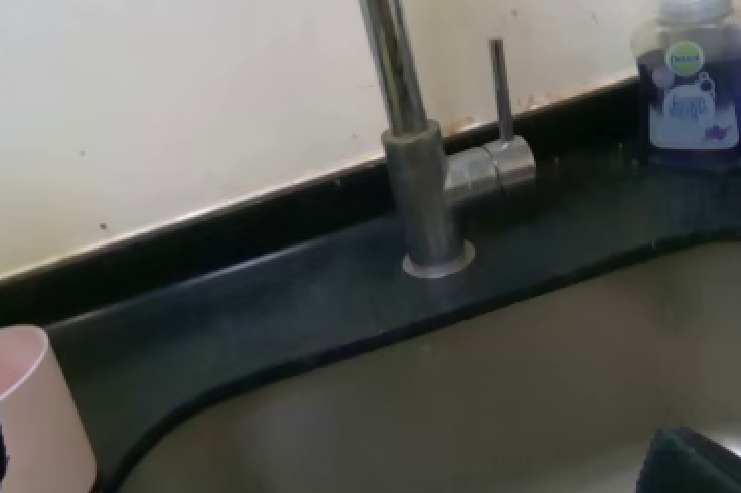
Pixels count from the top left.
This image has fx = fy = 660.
left or right the faucet seen at (409,149)	right
left or right the soap bottle seen at (705,79)	right
camera range to the soap bottle seen at (705,79)	0.410 m
depth reading for the faucet seen at (409,149)	0.377 m
